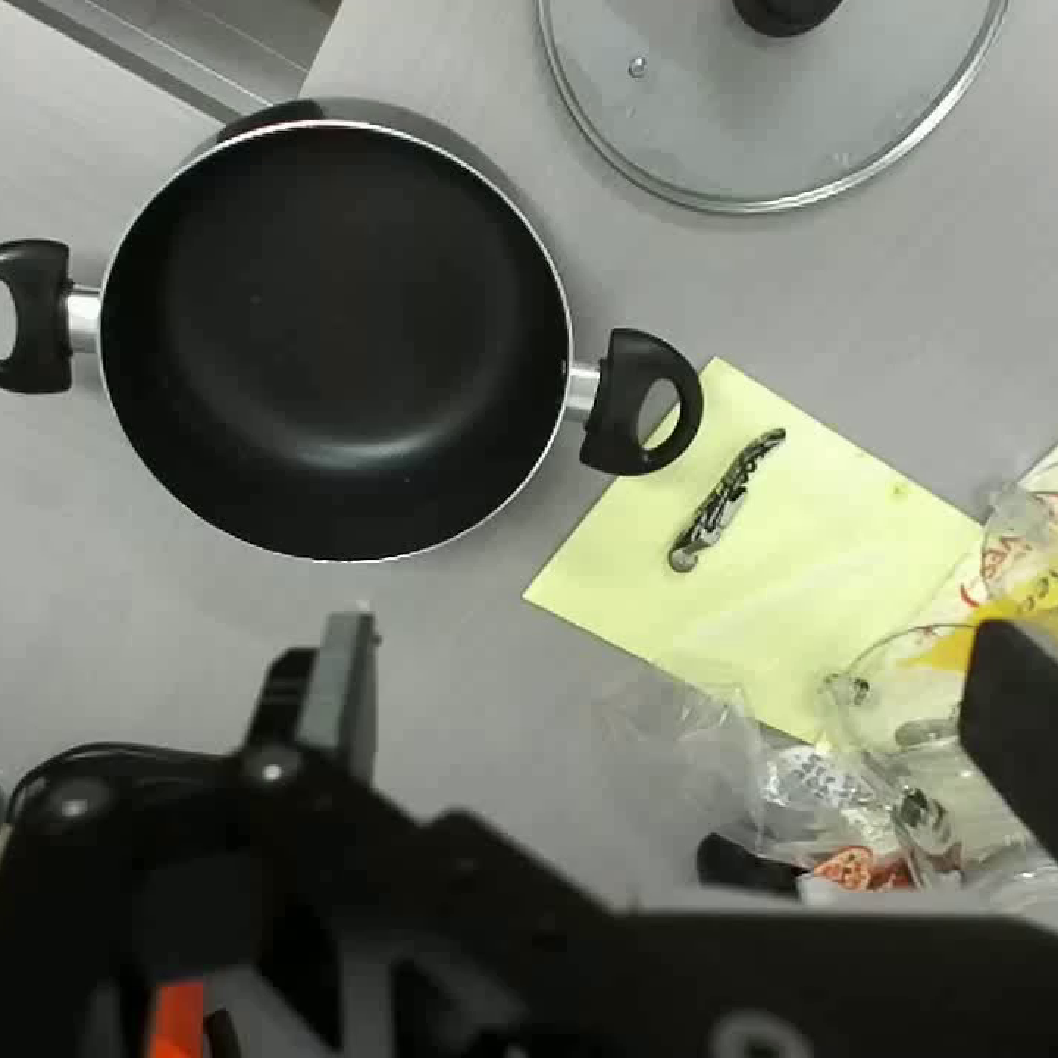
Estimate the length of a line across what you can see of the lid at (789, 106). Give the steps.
True size ≈ 21.3 cm
Edge pixels: (567, 106), (951, 106)
Size in pixels = 951 - 567 = 384 px
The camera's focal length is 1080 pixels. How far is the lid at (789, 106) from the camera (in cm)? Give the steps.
Depth = focal length × true size / size in pixels = 1080 × 21.3 / 384 = 59.9 cm
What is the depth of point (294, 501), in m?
0.664
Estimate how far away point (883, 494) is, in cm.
72.6
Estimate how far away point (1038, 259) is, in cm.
64.9
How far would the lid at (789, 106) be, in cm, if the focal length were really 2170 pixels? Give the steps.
Depth = focal length × true size / size in pixels = 2170 × 21.3 / 384 = 120.4 cm
